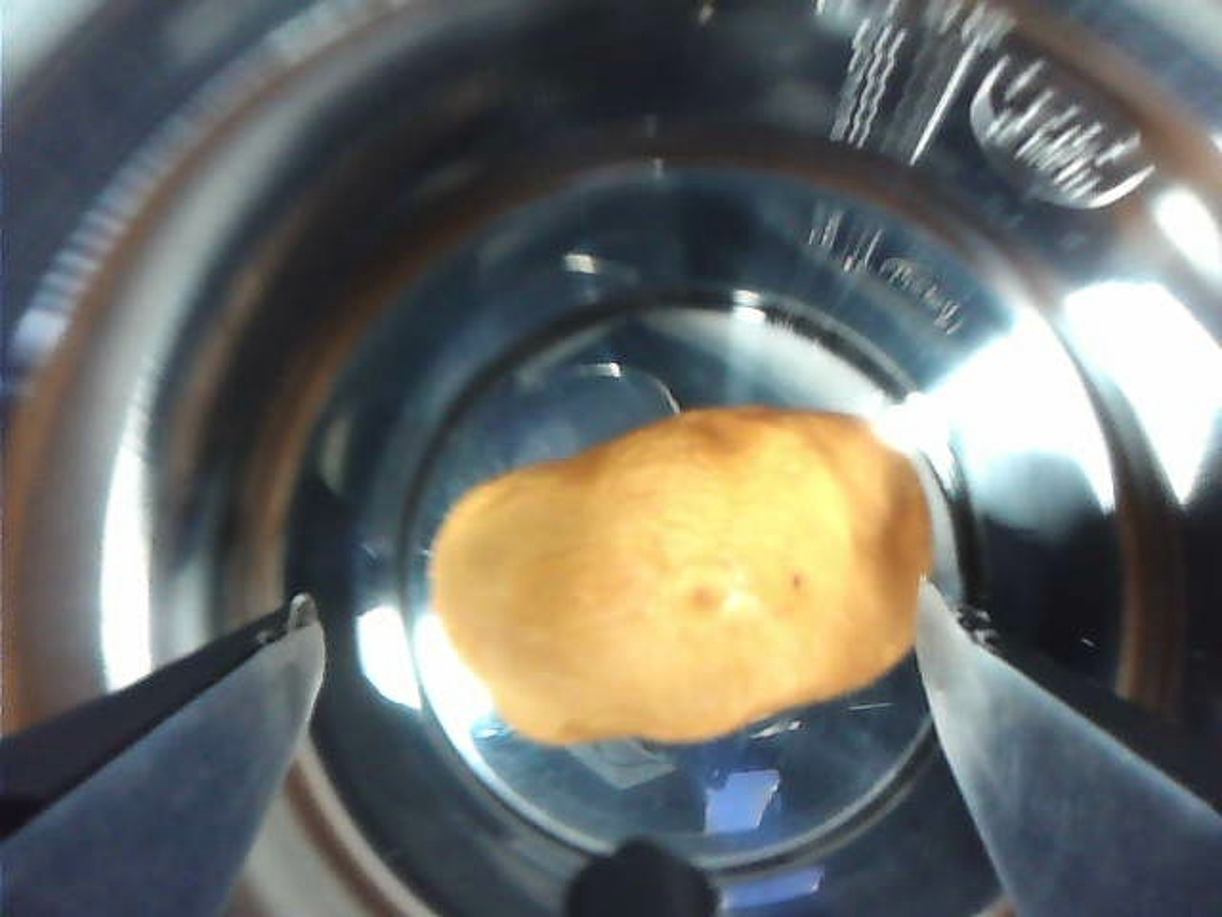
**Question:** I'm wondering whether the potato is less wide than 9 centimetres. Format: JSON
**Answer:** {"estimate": true}

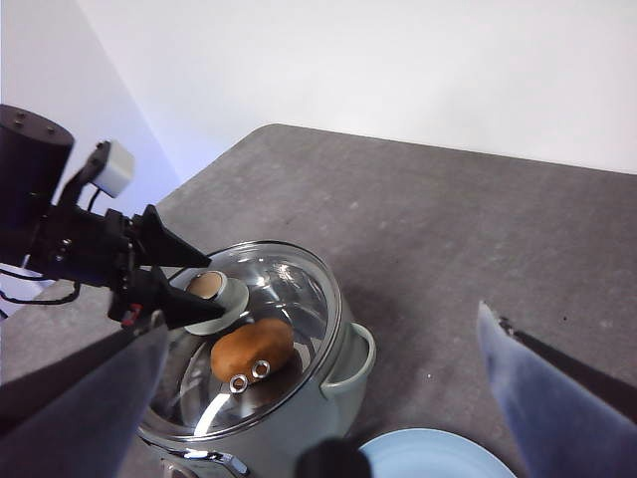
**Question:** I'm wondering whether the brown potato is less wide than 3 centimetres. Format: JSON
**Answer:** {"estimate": false}

